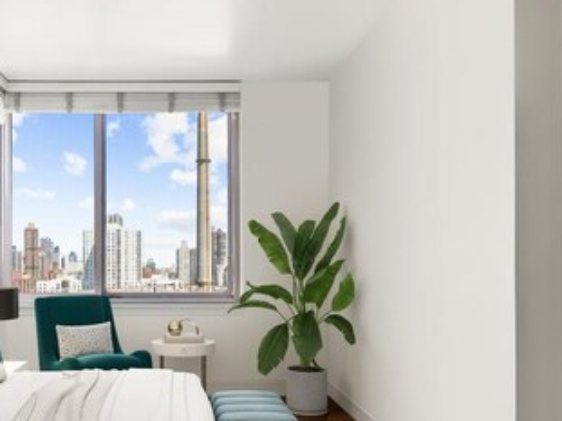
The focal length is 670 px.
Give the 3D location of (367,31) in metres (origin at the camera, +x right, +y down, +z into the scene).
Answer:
(0.60, -1.28, 5.10)

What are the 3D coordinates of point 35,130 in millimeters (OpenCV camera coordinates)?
(-2327, -762, 6149)

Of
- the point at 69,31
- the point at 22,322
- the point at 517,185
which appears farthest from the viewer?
the point at 22,322

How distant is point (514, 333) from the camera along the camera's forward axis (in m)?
2.90

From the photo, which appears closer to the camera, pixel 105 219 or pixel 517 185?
pixel 517 185

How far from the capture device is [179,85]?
6220 millimetres

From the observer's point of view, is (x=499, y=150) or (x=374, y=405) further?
(x=374, y=405)

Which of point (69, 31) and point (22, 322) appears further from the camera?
point (22, 322)

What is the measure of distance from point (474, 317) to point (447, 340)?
0.37m

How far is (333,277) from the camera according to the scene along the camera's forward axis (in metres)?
5.51

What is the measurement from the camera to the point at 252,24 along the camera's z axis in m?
4.84

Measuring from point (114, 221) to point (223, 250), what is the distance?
1.08 m

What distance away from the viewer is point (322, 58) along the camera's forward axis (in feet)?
18.8

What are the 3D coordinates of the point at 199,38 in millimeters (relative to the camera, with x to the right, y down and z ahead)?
(-620, -1279, 5080)

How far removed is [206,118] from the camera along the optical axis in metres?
6.48

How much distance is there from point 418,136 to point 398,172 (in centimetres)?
41

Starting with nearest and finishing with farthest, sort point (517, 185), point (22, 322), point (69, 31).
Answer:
point (517, 185)
point (69, 31)
point (22, 322)

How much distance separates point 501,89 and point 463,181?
53 centimetres

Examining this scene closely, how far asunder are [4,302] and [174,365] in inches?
82.4

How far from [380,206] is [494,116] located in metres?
1.75

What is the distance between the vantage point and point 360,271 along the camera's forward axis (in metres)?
5.35

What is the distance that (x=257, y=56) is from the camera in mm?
5593

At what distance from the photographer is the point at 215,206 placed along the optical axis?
21.2 feet
